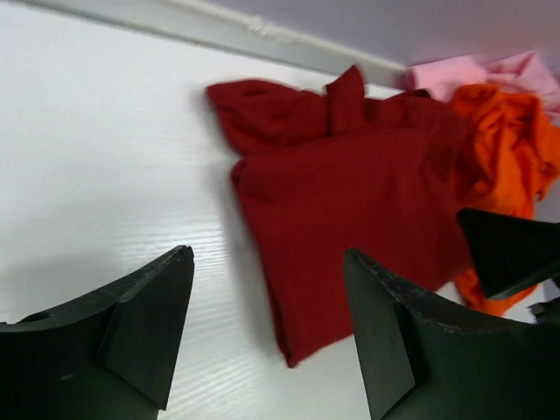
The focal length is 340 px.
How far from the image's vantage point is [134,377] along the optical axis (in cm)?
8.9

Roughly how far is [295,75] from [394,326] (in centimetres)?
25.9

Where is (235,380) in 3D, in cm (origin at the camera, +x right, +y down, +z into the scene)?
(-3.2, 11.3, 23.2)

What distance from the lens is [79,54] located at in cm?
19.9

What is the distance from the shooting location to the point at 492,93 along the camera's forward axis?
0.381 metres

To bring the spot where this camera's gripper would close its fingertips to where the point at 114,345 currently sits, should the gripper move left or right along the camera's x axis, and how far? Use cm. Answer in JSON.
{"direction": "left", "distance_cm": 3.3}

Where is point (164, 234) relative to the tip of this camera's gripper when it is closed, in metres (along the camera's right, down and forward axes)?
(-0.069, -0.004, 0.066)

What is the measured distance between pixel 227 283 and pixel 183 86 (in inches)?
5.47

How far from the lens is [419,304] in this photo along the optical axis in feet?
0.273

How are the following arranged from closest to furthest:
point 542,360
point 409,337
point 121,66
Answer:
point 542,360
point 409,337
point 121,66

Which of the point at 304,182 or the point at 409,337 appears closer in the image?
the point at 409,337

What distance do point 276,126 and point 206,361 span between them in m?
0.172

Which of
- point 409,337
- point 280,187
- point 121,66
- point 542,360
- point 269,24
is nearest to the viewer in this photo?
point 542,360

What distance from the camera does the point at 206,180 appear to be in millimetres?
236

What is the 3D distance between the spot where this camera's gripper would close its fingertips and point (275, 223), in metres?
0.096

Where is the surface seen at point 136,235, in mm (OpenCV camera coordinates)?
(-88, 13, 206)

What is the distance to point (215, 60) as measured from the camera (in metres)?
0.251

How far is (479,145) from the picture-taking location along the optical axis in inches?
15.18

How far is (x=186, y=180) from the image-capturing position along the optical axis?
8.98 inches

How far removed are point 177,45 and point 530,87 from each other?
44.5 cm

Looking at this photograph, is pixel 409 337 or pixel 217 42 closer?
pixel 409 337

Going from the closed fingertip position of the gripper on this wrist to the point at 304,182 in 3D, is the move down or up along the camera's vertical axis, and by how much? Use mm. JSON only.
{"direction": "up", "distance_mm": 41}

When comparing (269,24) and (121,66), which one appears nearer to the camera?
(121,66)

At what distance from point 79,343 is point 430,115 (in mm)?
372

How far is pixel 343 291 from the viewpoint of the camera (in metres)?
0.267

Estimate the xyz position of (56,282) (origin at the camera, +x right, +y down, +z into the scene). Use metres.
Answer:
(-0.120, 0.036, 0.180)

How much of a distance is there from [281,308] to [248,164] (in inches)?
3.98
